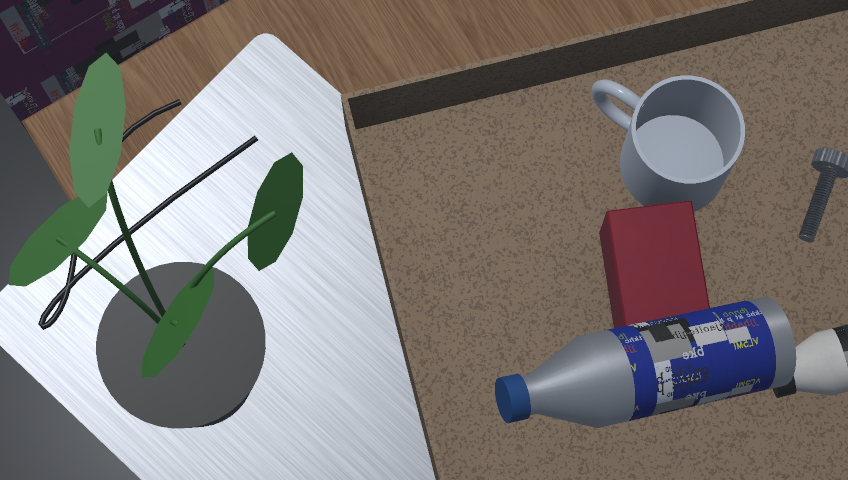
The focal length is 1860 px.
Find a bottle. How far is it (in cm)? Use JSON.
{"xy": [657, 366], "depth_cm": 119.5}
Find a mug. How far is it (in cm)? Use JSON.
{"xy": [675, 138], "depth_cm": 135.7}
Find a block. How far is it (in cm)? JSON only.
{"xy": [652, 262], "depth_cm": 127.4}
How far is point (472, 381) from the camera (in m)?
1.32
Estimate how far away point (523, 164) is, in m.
1.36
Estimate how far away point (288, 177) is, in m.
1.08
